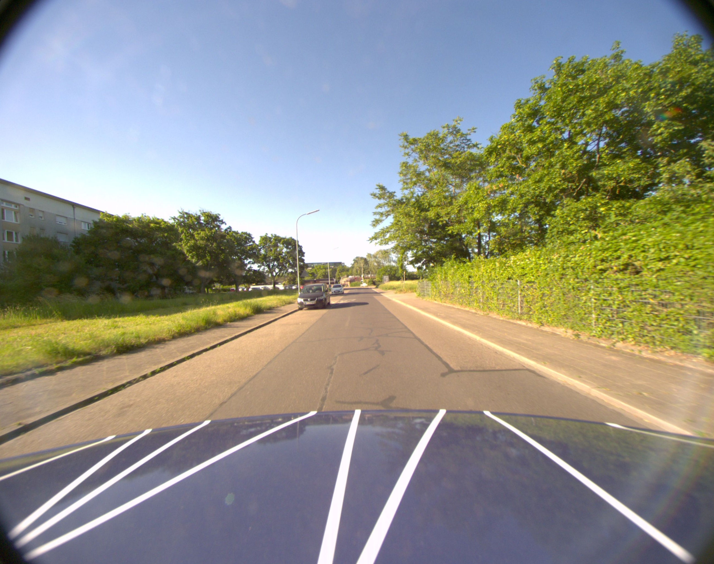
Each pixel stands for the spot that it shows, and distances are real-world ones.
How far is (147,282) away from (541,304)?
4864 cm

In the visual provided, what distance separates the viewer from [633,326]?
4.64m

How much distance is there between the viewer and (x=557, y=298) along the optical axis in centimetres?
639

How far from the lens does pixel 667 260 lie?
411 centimetres

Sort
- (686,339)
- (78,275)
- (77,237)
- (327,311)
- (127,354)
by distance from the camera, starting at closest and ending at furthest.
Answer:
(686,339), (127,354), (327,311), (78,275), (77,237)

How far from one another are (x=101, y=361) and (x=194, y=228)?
101ft

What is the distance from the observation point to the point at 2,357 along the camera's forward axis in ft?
18.3

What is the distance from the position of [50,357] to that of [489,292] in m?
12.6

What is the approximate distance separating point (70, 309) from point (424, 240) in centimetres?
2475

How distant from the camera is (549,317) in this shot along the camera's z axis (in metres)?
6.76

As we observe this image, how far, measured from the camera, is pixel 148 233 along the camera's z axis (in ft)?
123

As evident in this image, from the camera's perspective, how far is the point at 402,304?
17.9 m

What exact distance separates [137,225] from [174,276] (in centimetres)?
874

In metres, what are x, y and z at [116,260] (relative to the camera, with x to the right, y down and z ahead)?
(-35.04, -3.55, 36.28)

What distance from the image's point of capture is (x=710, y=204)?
514cm

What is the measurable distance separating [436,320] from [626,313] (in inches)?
227

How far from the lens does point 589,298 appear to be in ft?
18.0

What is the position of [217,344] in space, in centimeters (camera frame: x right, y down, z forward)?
(-421, 178, 750)

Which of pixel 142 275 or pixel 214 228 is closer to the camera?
pixel 214 228

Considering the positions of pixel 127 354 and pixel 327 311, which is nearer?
pixel 127 354

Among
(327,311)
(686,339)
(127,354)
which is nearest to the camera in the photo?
(686,339)

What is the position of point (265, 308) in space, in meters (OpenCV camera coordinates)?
(-5.56, 1.42, 15.09)

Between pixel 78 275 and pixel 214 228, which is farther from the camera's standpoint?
pixel 214 228
